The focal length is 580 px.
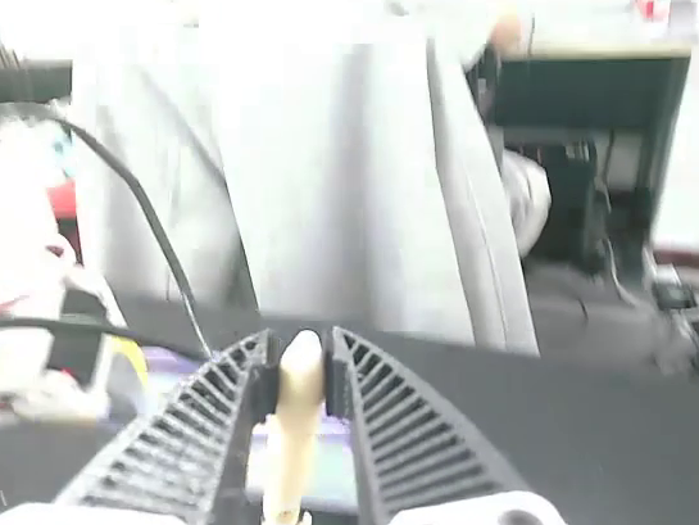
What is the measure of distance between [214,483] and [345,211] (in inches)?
22.91

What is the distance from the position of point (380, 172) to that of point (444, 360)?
0.240 meters

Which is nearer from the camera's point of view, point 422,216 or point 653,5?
point 422,216

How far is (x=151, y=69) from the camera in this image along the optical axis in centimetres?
61.7

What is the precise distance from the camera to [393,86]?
0.589m

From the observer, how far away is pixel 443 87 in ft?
2.004

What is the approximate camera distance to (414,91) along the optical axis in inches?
23.31

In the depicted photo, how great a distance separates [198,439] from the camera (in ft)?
0.309

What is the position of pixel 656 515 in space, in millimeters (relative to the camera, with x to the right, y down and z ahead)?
(185, 152, 361)

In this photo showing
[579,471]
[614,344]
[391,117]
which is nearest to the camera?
[579,471]

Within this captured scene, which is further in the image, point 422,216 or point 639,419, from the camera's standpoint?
point 422,216

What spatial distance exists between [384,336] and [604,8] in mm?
1294

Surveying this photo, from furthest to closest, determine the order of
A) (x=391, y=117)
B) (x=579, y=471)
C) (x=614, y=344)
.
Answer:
(x=614, y=344) > (x=391, y=117) > (x=579, y=471)

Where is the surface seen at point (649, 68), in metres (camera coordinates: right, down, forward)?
(0.644, -0.416, 1.259)

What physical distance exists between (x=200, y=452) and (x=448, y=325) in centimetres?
60.6

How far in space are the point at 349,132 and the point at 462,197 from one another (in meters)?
0.147

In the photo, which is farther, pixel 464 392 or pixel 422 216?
pixel 422 216

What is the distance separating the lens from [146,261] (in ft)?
2.281

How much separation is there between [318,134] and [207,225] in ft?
0.577

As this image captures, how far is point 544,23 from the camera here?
4.566ft

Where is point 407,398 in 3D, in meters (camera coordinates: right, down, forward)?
(0.010, 0.024, 0.105)

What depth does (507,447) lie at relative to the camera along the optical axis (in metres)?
0.408

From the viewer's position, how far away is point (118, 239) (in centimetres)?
67.1
